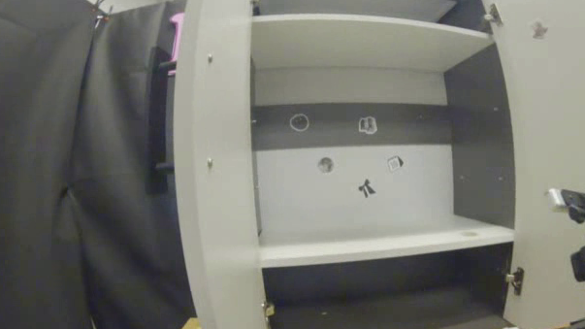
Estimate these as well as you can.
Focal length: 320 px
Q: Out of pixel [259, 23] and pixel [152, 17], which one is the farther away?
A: pixel [152, 17]
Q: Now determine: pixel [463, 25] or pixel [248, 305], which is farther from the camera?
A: pixel [463, 25]
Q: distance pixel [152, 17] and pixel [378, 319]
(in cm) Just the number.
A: 116.0
